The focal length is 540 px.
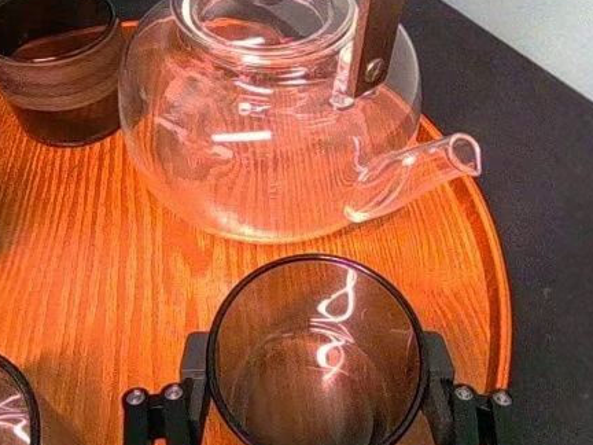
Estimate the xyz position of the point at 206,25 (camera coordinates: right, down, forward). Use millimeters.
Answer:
(-36, -80, 213)

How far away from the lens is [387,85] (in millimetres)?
218

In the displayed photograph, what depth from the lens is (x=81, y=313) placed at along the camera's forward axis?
236 millimetres

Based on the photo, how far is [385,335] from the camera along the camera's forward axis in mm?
190

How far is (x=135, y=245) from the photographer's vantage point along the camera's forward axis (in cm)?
25.8

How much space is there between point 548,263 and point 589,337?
3.9 centimetres

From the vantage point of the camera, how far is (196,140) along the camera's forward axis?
219 mm

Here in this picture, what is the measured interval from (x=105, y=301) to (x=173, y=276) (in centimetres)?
3.1

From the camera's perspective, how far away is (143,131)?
234 mm

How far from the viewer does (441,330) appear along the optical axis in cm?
23.6

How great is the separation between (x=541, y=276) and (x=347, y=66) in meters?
0.144

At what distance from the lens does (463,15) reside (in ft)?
1.285

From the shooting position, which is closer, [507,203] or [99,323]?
[99,323]

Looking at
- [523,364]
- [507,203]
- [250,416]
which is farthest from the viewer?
[507,203]

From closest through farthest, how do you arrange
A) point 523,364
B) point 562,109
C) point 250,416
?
1. point 250,416
2. point 523,364
3. point 562,109

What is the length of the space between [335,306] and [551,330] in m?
0.109

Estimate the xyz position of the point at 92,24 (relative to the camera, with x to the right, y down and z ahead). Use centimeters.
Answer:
(-11.5, -11.2, 29.6)

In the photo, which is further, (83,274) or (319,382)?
(83,274)

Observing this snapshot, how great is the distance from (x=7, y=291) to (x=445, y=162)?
0.195m

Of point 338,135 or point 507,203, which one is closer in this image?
point 338,135

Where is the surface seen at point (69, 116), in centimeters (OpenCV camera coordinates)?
(-11.7, -5.5, 27.4)

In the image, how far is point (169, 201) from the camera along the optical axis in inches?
9.67

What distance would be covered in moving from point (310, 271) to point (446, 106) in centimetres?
19.0
